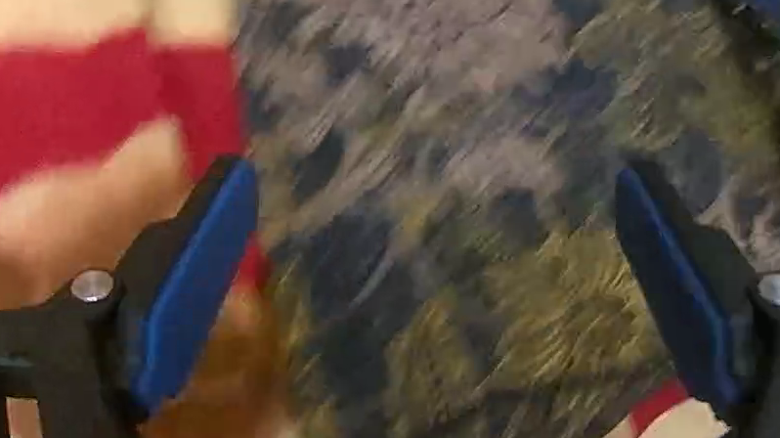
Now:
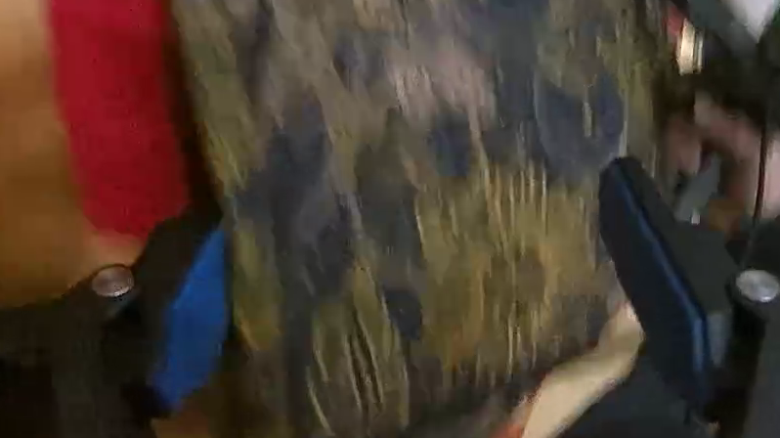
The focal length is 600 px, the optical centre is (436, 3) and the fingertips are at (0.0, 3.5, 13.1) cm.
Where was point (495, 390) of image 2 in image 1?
[577, 410]
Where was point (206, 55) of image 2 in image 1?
[282, 178]
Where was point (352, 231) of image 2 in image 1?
[420, 284]
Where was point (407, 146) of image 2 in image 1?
[469, 218]
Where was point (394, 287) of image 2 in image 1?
[463, 325]
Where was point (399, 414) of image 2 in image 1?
[474, 424]
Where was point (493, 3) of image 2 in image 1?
[550, 91]
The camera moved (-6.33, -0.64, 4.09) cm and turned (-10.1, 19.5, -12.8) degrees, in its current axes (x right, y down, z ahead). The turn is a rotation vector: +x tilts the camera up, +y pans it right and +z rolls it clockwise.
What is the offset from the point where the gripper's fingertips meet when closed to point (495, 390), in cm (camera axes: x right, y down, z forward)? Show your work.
In image 1: (577, 410)
Lens distortion: noticeable, but triangulation still works here
With the camera's turn undone = (577, 410) rotated by (10.1, -19.5, 12.8) degrees = (294, 269)
Disparity in x = 294 - 495 = -201 px
Pixels from centre = 294 - 436 = -142 px
Depth = (focal length · move right - pixels from centre · move ahead) / disparity = (600 · (-6.33) - (-142) · 4.09) / (-201) = (-3798 - (-580.78)) / (-201) = -3217.22 / (-201) = 16.0 cm
Right of the camera ≈ 1.8 cm
Down from the camera ≈ 12.2 cm
Offset = (right, down, depth) - fingertips = (1.8, 12.2, 16.0) - (0.0, 3.5, 13.1) = (1.8, 8.7, 2.9) cm
Is that point where the fingertips would close? no
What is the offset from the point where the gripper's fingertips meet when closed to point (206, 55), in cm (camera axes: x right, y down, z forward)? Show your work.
In image 1: (282, 178)
Lens distortion: small
With the camera's turn undone = (282, 178) rotated by (10.1, -19.5, 12.8) degrees = (14, 20)
Disparity in x = 14 - 206 = -192 px
Pixels from centre = 14 - 436 = -422 px
Depth = (focal length · move right - pixels from centre · move ahead) / disparity = (600 · (-6.33) - (-422) · 4.09) / (-192) = (-3798 - (-1725.98)) / (-192) = -2072.02 / (-192) = 10.8 cm
Right of the camera ≈ -4.4 cm
Down from the camera ≈ 1.0 cm
Offset = (right, down, depth) - fingertips = (-4.4, 1.0, 10.8) - (0.0, 3.5, 13.1) = (-4.4, -2.5, -2.3) cm
Is that point where the fingertips would close? no
